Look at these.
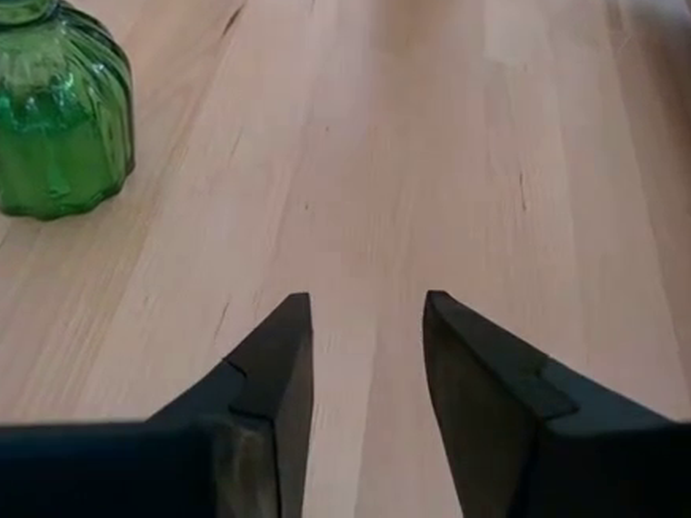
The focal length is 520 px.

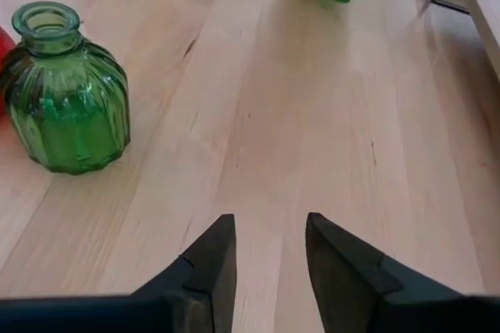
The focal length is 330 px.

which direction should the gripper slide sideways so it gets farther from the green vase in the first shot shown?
right

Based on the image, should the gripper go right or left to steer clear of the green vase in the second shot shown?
right

